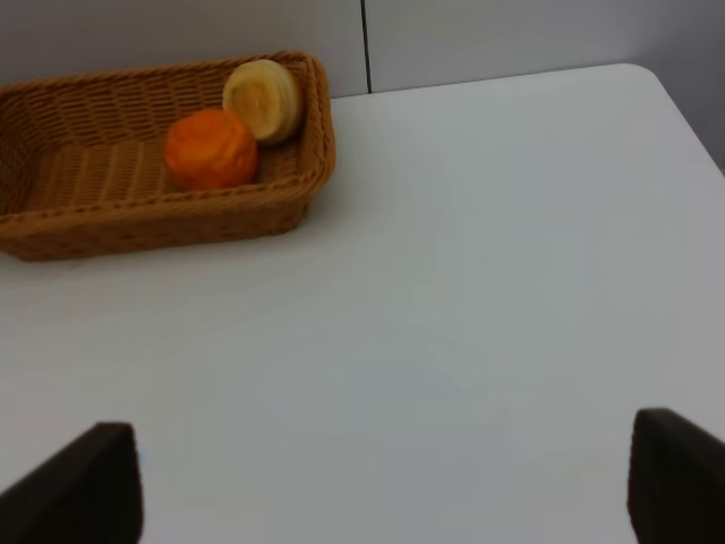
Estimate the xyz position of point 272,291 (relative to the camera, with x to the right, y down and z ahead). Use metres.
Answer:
(-0.065, 0.011, 0.506)

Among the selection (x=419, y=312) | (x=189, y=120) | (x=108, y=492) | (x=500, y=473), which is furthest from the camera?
(x=189, y=120)

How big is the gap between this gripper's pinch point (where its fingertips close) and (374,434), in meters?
0.302

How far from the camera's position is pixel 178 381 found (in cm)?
45.5

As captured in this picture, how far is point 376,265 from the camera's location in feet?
1.695

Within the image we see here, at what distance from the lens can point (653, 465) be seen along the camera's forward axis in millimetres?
109

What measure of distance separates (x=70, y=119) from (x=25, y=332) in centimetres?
21.9

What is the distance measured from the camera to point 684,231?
20.35 inches

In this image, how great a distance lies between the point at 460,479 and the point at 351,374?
0.099 metres

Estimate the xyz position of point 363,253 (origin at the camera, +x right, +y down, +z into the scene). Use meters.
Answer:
(0.002, -0.018, 0.528)

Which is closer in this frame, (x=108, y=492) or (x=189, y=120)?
(x=108, y=492)

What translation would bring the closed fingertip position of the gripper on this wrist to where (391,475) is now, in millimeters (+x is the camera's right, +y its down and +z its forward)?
(13, 84, 276)

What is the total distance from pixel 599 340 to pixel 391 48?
0.348 meters

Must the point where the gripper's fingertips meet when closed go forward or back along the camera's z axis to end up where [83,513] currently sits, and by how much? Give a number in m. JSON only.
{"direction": "back", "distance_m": 0.020}

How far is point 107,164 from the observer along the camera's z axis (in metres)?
0.613

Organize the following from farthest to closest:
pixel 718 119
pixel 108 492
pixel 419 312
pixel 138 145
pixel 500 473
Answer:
pixel 718 119, pixel 138 145, pixel 419 312, pixel 500 473, pixel 108 492

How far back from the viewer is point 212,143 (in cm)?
53.0

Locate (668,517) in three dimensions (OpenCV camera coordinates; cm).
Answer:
(4.7, 3.6, 10.5)

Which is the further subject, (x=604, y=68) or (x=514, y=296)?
(x=604, y=68)

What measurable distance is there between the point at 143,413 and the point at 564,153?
1.321ft

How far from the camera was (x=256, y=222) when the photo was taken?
1.721 feet

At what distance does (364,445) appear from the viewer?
1.344 ft

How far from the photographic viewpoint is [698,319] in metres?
0.458

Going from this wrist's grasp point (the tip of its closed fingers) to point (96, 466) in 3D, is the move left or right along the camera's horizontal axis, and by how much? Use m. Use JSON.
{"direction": "left", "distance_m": 0.044}

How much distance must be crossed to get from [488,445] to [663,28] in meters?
0.475

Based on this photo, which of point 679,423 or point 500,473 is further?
point 500,473

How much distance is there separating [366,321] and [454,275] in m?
0.077
